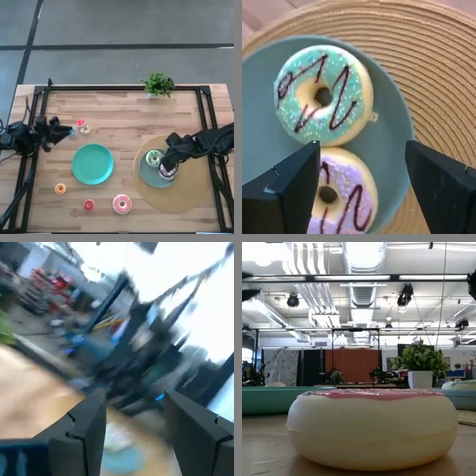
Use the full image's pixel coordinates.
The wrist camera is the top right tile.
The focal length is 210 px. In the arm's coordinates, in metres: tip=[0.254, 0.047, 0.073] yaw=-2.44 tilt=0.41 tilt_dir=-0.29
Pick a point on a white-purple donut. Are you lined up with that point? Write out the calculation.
White-purple donut: at (338, 194)
Going straight down, the gripper lands at: (379, 137)
Gap right in the image ≈ -0.029 m
Gap up in the image ≈ -0.042 m
Image right, in the arm's axes = (cos(yaw), sin(yaw)) = (cos(-2.44), sin(-2.44)) = (-0.764, -0.645)
Image up, in the arm's axes = (-sin(yaw), cos(yaw)) = (0.645, -0.764)
Move = gap right × image right + gap up × image up = -0.029 × (-0.764, -0.645) + (-0.042) × (0.645, -0.764) = (-0.005, 0.051) m
Goal = tip + move = (0.254, 0.047) + (-0.005, 0.051) = (0.249, 0.098) m
Distance to move = √((-0.005)² + 0.051²) = 0.051 m
Lined up (within 0.02 m)? 0.051 ≥ 0.02, so no
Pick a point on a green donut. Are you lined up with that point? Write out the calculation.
Green donut: at (322, 95)
Going straight down, the gripper lands at: (379, 137)
Gap right in the image ≈ -0.047 m
Gap up in the image ≈ 0.034 m
Image right, in the arm's axes = (cos(yaw), sin(yaw)) = (cos(-2.44), sin(-2.44)) = (-0.764, -0.645)
Image up, in the arm's axes = (-sin(yaw), cos(yaw)) = (0.645, -0.764)
Move = gap right × image right + gap up × image up = -0.047 × (-0.764, -0.645) + 0.034 × (0.645, -0.764) = (0.058, 0.004) m
Goal = tip + move = (0.254, 0.047) + (0.058, 0.004) = (0.312, 0.051) m
Distance to move = √(0.058² + 0.004²) = 0.058 m
Lined up (within 0.02 m)? 0.058 ≥ 0.02, so no
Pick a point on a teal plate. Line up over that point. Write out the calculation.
Teal plate: at (245, 140)
Going straight down, the gripper lands at: (379, 137)
Gap right in the image ≈ -0.129 m
Gap up in the image ≈ -0.007 m
Image right, in the arm's axes = (cos(yaw), sin(yaw)) = (cos(-2.44), sin(-2.44)) = (-0.764, -0.645)
Image up, in the arm's axes = (-sin(yaw), cos(yaw)) = (0.645, -0.764)
Move = gap right × image right + gap up × image up = -0.129 × (-0.764, -0.645) + (-0.007) × (0.645, -0.764) = (0.094, 0.089) m
Goal = tip + move = (0.254, 0.047) + (0.094, 0.089) = (0.348, 0.136) m
Distance to move = √(0.094² + 0.089²) = 0.129 m
Already lined up (within 0.02 m)? 0.129 ≥ 0.02, so no
